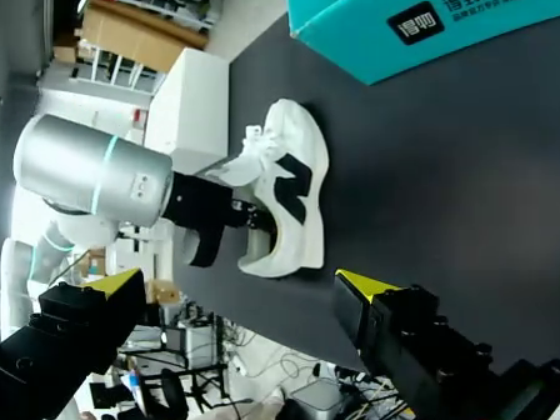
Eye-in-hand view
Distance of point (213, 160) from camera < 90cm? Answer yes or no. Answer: Yes.
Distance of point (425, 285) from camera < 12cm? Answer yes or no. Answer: No.
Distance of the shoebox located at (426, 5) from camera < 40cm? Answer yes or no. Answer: Yes.
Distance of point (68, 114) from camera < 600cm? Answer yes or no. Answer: Yes.
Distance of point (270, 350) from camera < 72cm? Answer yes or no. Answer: No.
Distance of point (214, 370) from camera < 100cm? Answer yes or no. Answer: No.
